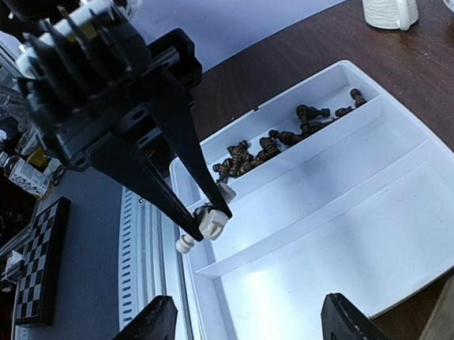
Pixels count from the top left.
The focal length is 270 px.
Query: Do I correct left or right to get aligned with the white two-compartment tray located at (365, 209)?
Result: Right
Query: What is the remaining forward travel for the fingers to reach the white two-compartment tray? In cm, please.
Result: 13.9 centimetres
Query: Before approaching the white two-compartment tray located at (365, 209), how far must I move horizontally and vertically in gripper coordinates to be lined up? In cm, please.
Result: 11.4 centimetres right, 4.5 centimetres down
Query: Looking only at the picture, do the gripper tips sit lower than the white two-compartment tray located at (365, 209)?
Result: Yes
